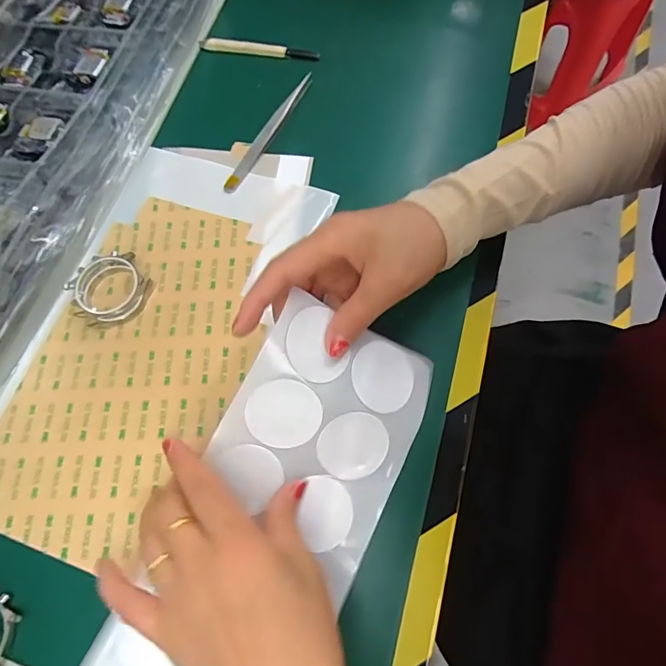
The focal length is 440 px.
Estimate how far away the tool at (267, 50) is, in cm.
39.6
